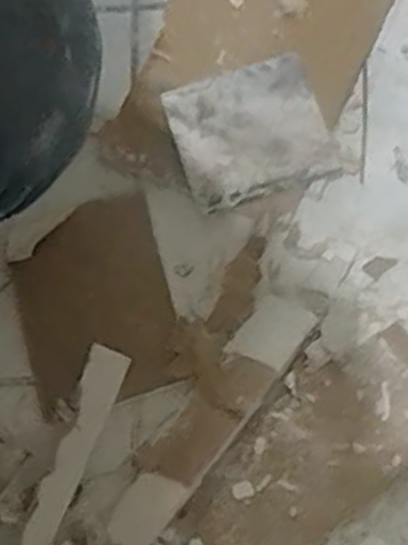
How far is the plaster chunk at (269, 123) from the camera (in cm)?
60.2
